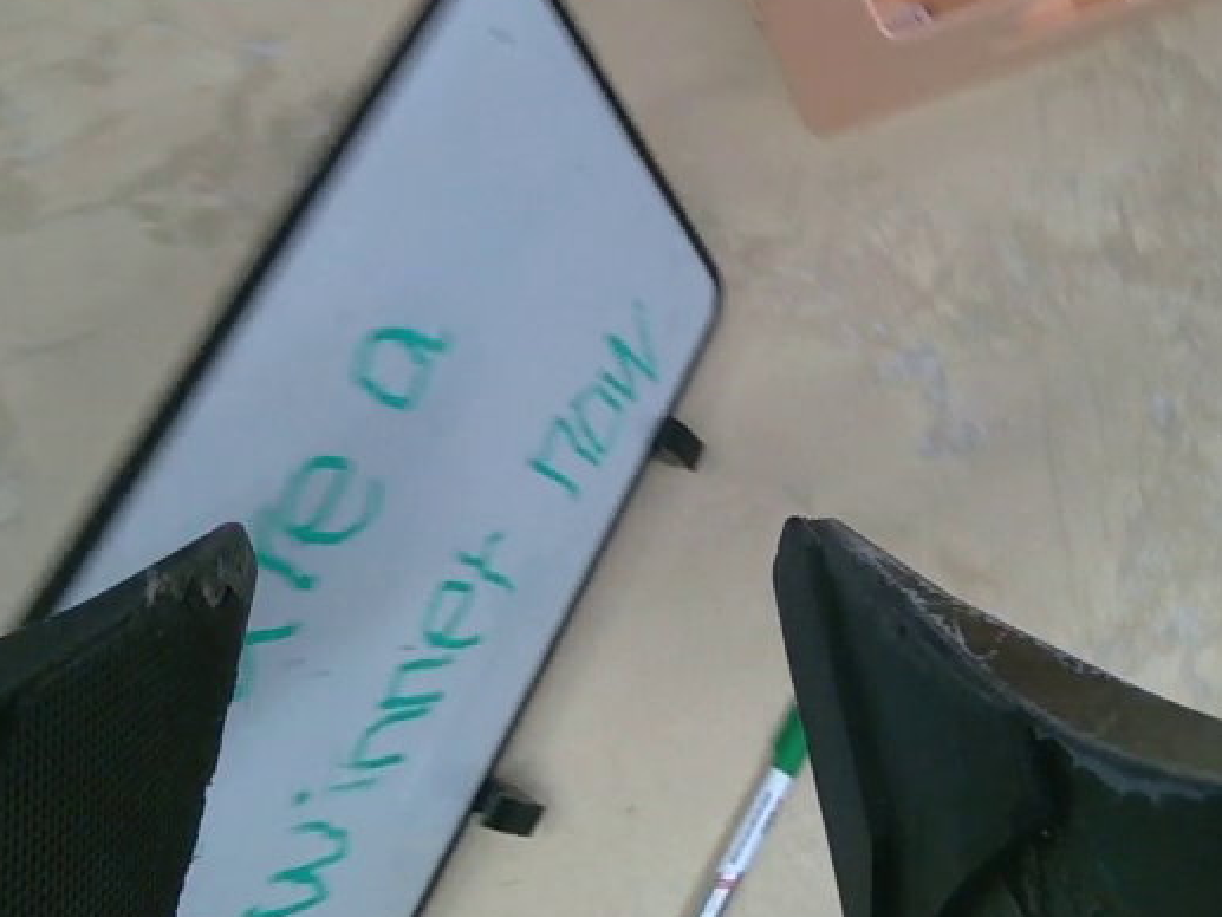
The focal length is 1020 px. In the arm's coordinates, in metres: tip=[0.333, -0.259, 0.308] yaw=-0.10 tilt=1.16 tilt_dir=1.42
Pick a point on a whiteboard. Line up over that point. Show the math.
Whiteboard: at (410, 419)
Going straight down, the gripper lands at: (488, 642)
Error right in the picture ~ -0.027 m
Error up in the picture ~ 0.059 m
Picture right, in the arm's axes = (cos(yaw), sin(yaw)) = (cos(-0.10), sin(-0.10)) = (0.995, -0.100)
Picture up, in the arm's axes = (-sin(yaw), cos(yaw)) = (0.100, 0.995)
Move = error right * picture right + error up * picture up = -0.027 * (0.995, -0.100) + 0.059 * (0.100, 0.995) = (-0.021, 0.061) m
Target = tip + move = (0.333, -0.259) + (-0.021, 0.061) = (0.312, -0.198) m
Length of the move = sqrt((-0.021)**2 + 0.061**2) = 0.065 m
Lined up before the move (within 0.02 m)? 0.065 >= 0.02, so no
